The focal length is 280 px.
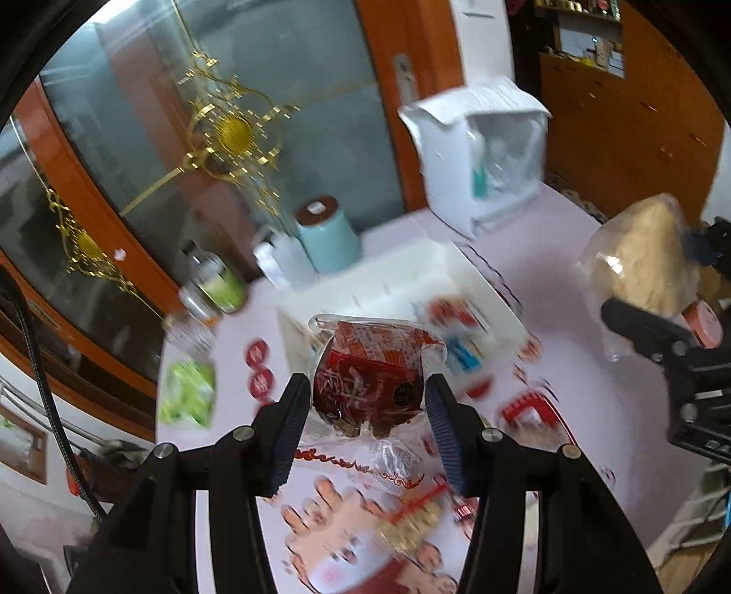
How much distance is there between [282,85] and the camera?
1.228ft

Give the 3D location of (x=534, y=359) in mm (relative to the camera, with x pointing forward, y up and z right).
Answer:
(386, -79, 273)

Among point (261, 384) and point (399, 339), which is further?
point (261, 384)

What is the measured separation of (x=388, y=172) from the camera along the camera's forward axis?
0.598 m

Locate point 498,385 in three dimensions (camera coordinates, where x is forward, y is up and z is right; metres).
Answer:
(0.381, -0.114, 0.204)

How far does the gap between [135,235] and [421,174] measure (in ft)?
2.200

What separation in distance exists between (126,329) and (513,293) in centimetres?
102.5

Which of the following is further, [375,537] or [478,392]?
[478,392]

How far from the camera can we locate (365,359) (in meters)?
0.105

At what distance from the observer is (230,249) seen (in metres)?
0.594

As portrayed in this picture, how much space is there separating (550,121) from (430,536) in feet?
7.816

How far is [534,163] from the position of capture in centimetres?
45.8

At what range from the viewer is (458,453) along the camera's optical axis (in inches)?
2.66

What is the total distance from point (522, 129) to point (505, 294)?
335mm

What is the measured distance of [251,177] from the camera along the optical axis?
487 millimetres

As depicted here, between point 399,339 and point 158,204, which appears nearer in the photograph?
point 399,339

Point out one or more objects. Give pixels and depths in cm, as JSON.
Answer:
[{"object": "light blue canister", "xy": [327, 238], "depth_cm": 52.0}, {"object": "white bottle", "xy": [278, 265], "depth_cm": 53.1}, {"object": "green-labelled jar", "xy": [219, 287], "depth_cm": 52.2}, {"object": "green packet", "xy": [187, 392], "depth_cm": 45.2}, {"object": "dark red wrapped snack", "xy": [370, 389], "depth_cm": 10.2}, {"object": "white snack box", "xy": [402, 287], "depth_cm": 52.4}]

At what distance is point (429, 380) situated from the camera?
0.104 meters
